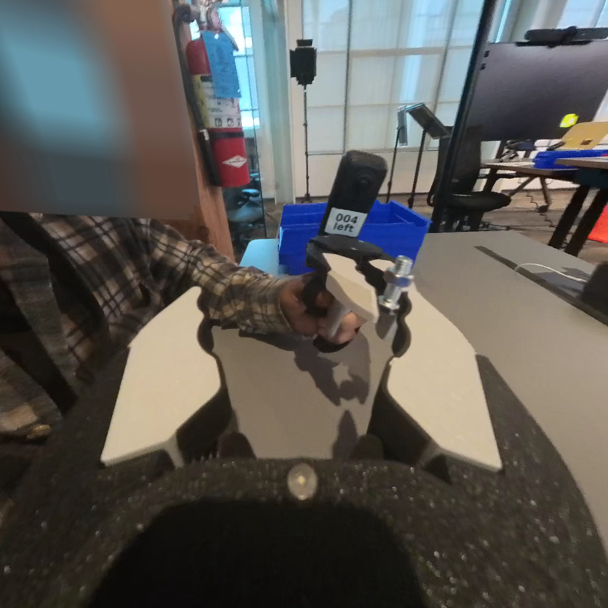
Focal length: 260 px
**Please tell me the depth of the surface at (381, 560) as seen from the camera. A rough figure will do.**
Somewhere near 4 cm.

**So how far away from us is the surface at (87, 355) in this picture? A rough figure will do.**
Its depth is about 22 cm.

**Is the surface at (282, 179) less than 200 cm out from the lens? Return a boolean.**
False

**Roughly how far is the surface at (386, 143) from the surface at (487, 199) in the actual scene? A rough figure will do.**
Roughly 319 cm.

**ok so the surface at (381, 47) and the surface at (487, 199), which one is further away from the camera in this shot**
That would be the surface at (381, 47).

